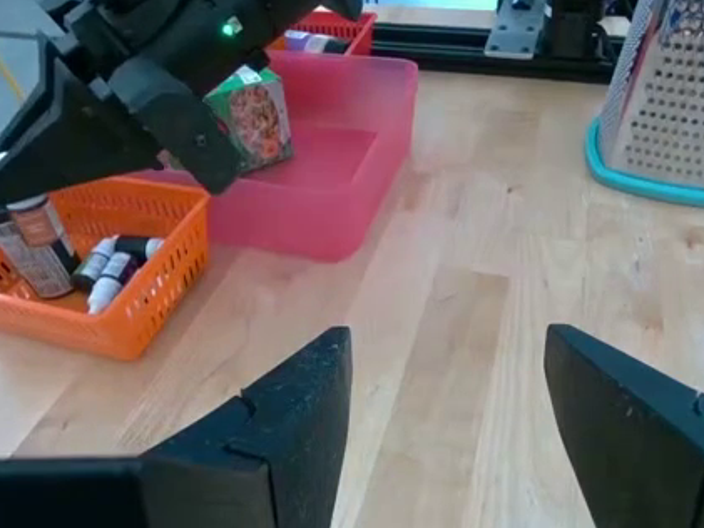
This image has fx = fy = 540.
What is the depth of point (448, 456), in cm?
27.0
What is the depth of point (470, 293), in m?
0.348
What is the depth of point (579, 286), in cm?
34.6
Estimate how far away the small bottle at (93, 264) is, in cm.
35.1
